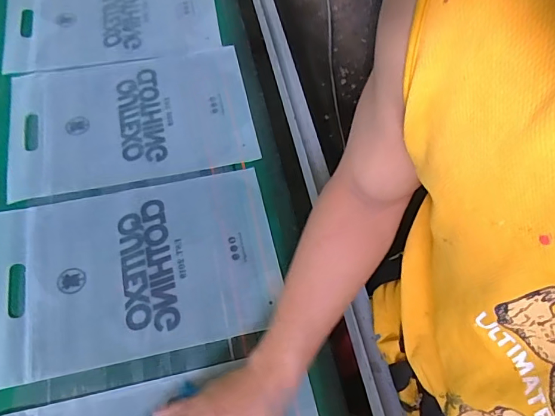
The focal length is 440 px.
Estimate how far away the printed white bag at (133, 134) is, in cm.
69.3
